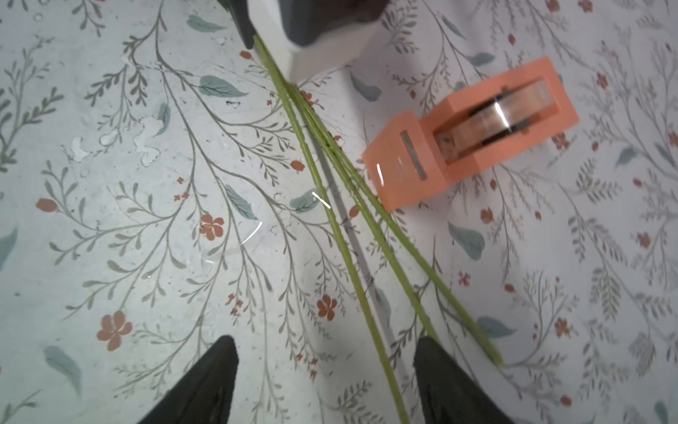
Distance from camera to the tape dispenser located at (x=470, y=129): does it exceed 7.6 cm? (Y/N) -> Y
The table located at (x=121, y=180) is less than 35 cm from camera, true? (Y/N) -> Y
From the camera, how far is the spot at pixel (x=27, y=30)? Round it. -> It's 15 cm away.
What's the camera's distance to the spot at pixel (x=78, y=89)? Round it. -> Depth: 15 cm.
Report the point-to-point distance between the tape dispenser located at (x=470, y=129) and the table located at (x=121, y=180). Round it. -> About 21 cm.
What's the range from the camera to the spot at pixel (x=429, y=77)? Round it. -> I'd say 21 cm.
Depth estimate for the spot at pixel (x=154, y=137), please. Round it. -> 16 cm, roughly.
